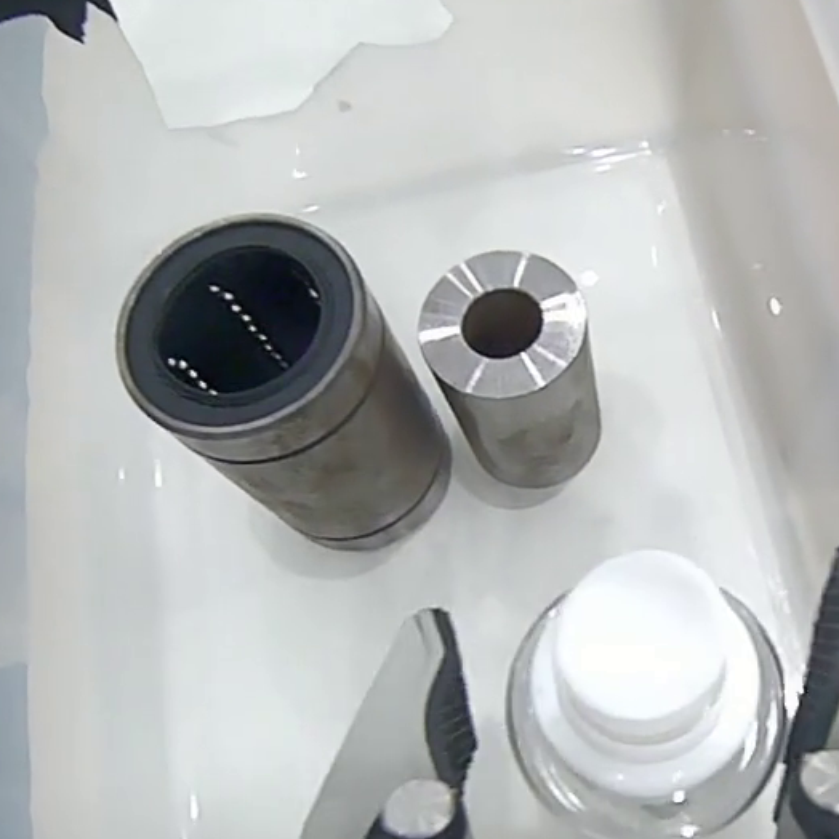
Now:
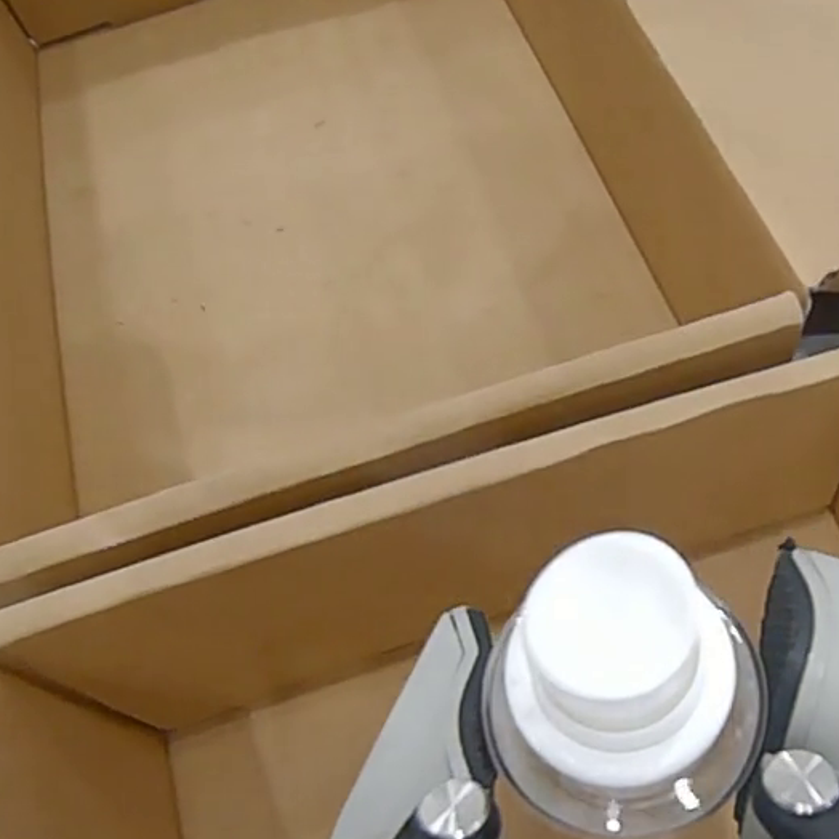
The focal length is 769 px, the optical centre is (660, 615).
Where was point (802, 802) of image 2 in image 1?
moved
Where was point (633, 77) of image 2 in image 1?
out of view
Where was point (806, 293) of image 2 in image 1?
out of view
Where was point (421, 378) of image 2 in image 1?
out of view
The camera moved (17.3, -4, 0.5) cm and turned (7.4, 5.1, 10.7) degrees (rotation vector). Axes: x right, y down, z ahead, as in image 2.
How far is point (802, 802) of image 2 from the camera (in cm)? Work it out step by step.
In image 1: it moved, so can't triangulate
Depth ~ 8.6 cm
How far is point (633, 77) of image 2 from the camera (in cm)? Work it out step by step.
In image 1: out of view, so can't triangulate
Depth ~ 23.7 cm
